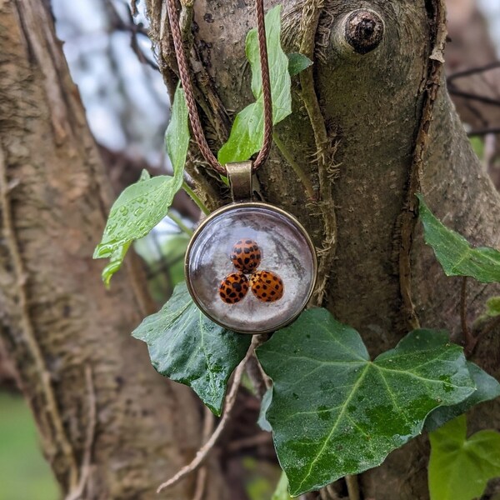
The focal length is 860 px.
So how far away from us is the pendant loop in this picture? Give it in inches. Leave out the unit.
7.0
How far off is the twig near (222, 422) from whoever took this picture? Give it in inches. Leave out the unit.
8.6
Find the depth of the round pendant. Give it in inches. Leave out the unit.
7.0
Which one is more in the foreground, the knot in bark or the spot at pixel (3, 166)?
knot in bark
